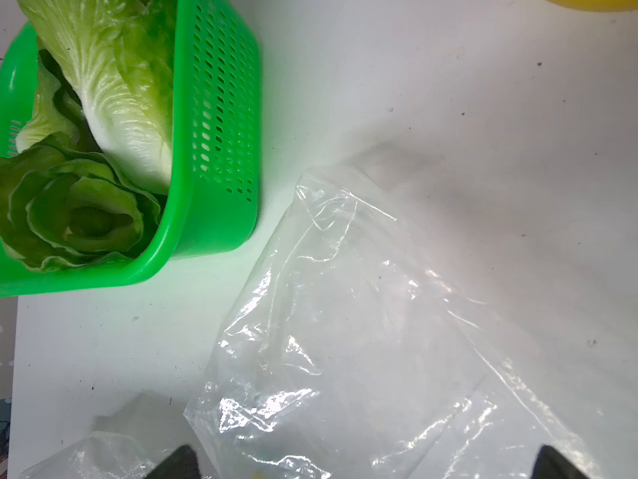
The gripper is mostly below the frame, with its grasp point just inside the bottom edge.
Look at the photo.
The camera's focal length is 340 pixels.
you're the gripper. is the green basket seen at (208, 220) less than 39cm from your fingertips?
Yes

